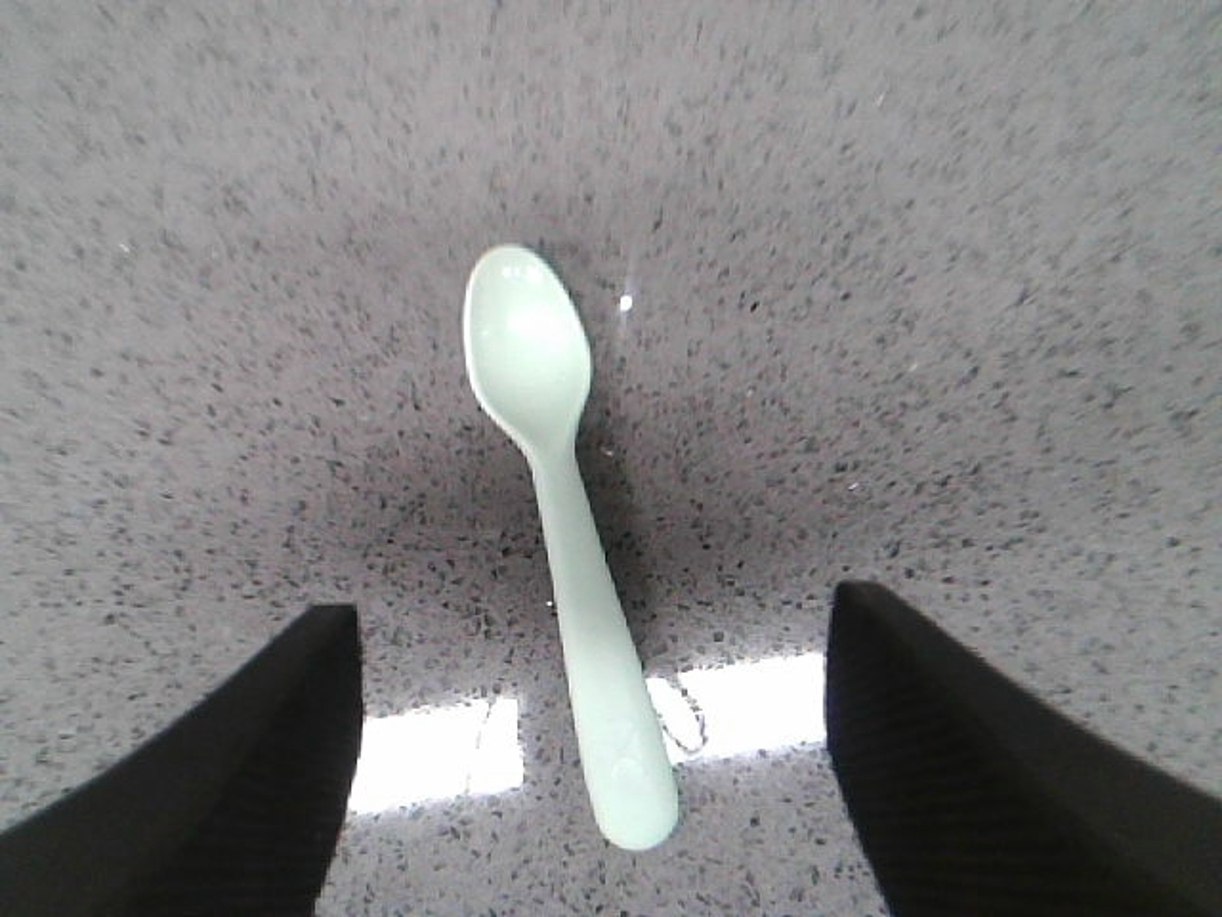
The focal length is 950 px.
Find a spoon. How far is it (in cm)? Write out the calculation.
Location: (524, 339)
Opposite edges: (500, 246), (650, 847)
Apparent size = sqrt((650 - 500)^2 + (847 - 246)^2) = 619 px
Physical size: about 16.2 cm
Distance = focal length * physical size / apparent size = 950 * 16.2 / 619 = 24.9 cm
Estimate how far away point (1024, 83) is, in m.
0.28
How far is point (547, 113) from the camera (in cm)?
27.3
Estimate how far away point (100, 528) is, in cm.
25.9
